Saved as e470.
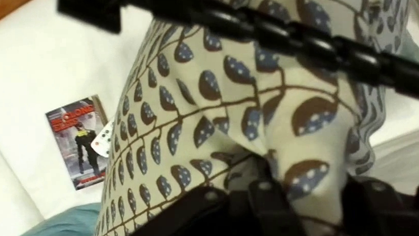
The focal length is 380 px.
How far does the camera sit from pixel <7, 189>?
83.9cm
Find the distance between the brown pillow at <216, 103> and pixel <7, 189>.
83.6cm
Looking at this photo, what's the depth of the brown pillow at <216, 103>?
15.4cm
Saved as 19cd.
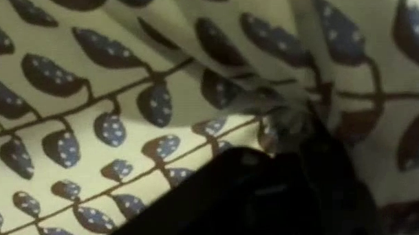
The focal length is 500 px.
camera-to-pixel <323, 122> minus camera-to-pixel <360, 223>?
3.8cm
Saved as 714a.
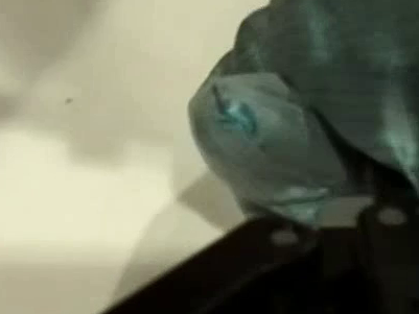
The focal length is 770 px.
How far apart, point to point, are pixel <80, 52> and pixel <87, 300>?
10.1cm
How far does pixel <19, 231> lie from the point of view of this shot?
25.7cm
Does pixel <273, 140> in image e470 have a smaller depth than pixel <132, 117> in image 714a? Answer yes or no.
yes
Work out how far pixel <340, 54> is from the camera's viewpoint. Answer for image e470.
13.1cm
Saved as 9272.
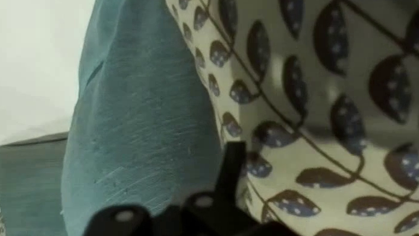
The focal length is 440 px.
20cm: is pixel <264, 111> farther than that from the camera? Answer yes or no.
no
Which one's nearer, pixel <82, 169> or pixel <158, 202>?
pixel <158, 202>
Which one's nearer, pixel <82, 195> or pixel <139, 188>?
pixel <139, 188>
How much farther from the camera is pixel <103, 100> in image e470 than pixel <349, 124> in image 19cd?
68.2cm
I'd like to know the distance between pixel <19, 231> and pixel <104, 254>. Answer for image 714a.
2.9cm
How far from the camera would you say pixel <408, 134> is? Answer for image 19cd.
11.5cm
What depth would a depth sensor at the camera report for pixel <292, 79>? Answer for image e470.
13.3cm
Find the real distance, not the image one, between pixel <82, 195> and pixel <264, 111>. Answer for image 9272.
27.6cm
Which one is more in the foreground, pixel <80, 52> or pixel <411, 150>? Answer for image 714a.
pixel <411, 150>
